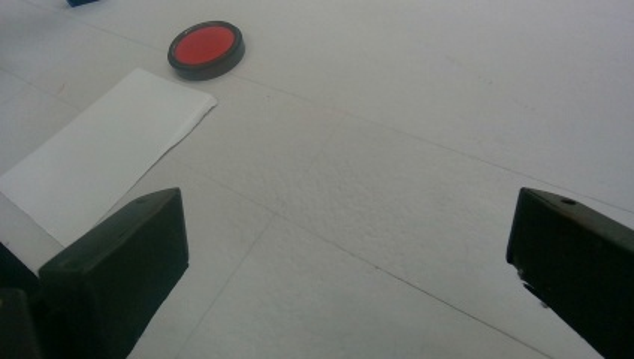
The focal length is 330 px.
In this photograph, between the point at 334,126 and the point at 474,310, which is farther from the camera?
the point at 334,126

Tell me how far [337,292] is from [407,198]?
0.230 ft

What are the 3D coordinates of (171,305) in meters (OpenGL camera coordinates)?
(-0.082, -0.072, -0.182)

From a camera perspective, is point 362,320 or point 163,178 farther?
point 163,178

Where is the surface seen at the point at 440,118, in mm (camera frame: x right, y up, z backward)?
(86, 42, -226)

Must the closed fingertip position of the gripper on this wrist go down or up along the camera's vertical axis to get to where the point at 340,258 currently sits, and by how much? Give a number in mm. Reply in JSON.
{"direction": "down", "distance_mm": 38}

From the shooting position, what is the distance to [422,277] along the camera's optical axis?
0.563 ft

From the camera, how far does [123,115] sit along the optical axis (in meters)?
0.272

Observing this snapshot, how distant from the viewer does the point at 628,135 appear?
199 mm

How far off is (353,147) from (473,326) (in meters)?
0.125

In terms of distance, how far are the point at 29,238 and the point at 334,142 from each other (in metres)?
0.217

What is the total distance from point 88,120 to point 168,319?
7.68 inches

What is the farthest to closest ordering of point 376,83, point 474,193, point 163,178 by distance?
point 376,83
point 163,178
point 474,193

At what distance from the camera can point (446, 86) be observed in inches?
9.50

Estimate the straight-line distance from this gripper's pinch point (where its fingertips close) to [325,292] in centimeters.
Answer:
8.3

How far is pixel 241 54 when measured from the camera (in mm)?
290

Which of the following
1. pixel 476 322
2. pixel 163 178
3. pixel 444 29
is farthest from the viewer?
pixel 444 29

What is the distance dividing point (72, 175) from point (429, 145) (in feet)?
0.859

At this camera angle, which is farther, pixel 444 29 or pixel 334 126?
pixel 444 29

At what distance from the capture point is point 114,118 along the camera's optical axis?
0.271 m

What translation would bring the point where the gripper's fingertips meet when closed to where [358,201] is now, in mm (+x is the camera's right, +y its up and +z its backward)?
(17, -7, -89)

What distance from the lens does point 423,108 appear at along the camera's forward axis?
9.16 inches

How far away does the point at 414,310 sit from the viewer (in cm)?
16.4

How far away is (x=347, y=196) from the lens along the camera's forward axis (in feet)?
0.668

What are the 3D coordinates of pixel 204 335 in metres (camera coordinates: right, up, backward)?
(-0.060, -0.083, -0.171)

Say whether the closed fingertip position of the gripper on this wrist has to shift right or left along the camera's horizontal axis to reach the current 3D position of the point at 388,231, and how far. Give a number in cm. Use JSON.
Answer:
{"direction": "right", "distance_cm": 3.3}

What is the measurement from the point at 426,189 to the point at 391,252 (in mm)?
47
